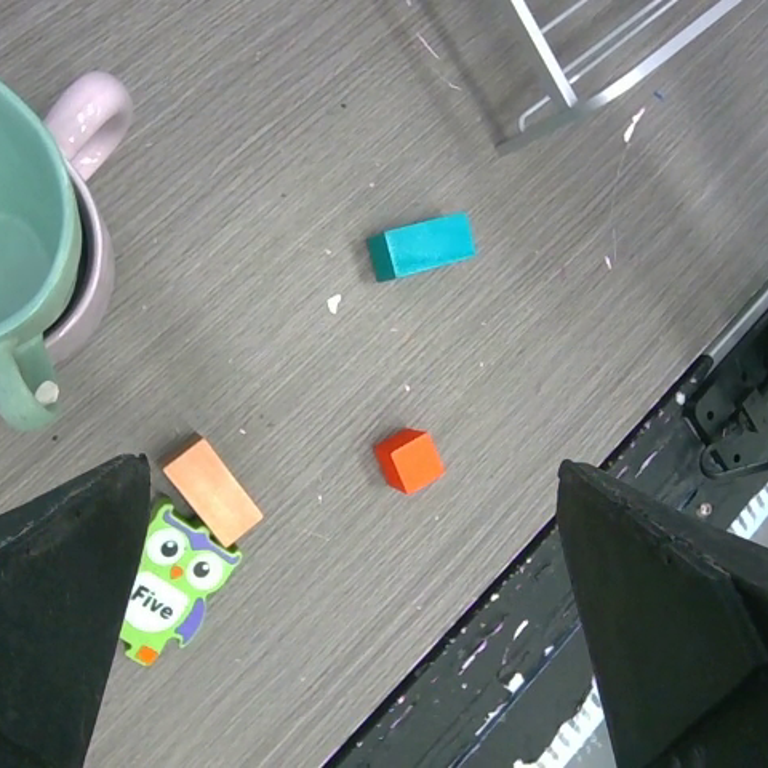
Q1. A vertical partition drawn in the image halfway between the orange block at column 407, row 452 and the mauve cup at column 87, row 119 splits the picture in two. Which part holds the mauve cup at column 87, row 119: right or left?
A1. Left

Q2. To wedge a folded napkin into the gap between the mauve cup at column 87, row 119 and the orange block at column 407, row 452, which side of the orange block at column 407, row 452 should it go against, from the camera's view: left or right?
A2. Left

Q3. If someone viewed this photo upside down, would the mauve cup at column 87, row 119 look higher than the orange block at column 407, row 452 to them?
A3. No

